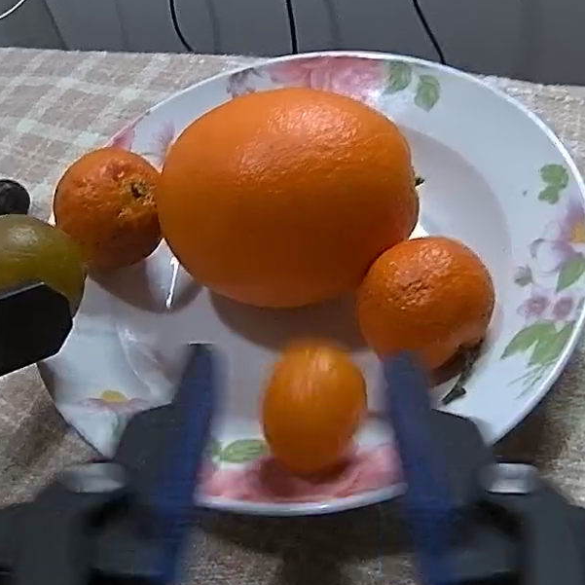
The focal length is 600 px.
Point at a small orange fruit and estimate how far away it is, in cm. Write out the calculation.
Position in the image: (427, 299)
Edge pixels: (366, 339), (483, 264)
Size in pixels = sqrt((483 - 366)^2 + (339 - 264)^2) = 139 px
Actual size: about 3.5 cm
Depth = focal length * actual size / size in pixels = 600 * 3.5 / 139 = 15.1 cm
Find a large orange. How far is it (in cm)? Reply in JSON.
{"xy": [281, 194], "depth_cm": 15.2}
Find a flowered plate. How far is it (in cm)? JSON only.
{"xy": [503, 185], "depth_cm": 19.0}
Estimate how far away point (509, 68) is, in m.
0.452
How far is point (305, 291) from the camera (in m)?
0.163
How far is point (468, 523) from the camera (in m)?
0.071
